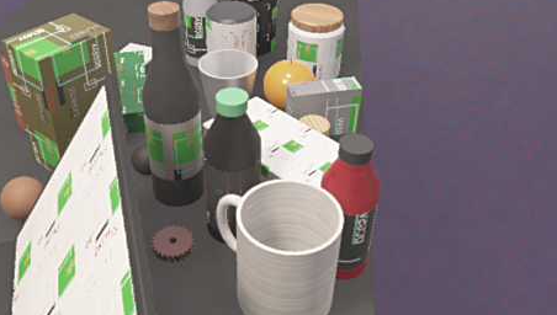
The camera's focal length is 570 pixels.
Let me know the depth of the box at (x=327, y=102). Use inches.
I'd say 28.9 inches.
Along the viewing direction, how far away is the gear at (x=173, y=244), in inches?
Maybe 23.5 inches.
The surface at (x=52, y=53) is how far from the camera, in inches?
Estimated at 23.0 inches.
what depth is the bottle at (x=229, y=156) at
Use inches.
It's 21.2 inches away.
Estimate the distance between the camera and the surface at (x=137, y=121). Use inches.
The surface at (x=137, y=121) sits about 29.5 inches away.
